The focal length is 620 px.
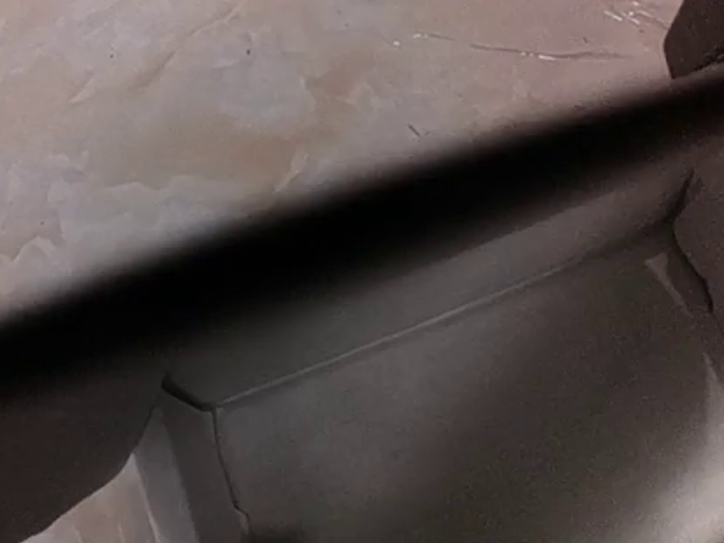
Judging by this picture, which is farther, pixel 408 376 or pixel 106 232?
pixel 106 232

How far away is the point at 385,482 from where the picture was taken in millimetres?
124

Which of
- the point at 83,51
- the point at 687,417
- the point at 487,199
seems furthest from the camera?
the point at 83,51

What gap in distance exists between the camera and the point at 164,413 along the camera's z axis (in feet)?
0.41

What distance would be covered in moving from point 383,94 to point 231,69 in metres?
0.05

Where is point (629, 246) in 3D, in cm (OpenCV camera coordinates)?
(6.6, -0.6, 14.3)

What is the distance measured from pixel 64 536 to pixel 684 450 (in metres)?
0.14

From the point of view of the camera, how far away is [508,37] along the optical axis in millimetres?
173

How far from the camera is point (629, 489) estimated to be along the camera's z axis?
0.392ft

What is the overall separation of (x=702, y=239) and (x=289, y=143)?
0.351 ft

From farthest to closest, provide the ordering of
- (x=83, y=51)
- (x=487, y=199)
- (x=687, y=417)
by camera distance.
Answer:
(x=83, y=51) > (x=487, y=199) > (x=687, y=417)

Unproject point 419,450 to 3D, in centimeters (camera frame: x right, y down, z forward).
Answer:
(1.2, 3.7, 12.7)

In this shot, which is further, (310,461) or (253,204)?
(253,204)

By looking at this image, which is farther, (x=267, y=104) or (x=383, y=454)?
(x=267, y=104)

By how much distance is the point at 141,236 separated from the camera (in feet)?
0.50

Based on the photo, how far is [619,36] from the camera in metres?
0.17

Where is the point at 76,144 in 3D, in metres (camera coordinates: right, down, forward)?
(-0.084, -0.038, 0.168)

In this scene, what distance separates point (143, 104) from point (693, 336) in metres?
0.16

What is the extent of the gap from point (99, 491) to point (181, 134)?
9.8cm

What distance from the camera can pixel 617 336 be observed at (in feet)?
0.44

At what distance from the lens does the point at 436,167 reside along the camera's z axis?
155 mm

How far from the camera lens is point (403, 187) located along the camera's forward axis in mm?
154

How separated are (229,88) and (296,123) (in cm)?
2.5
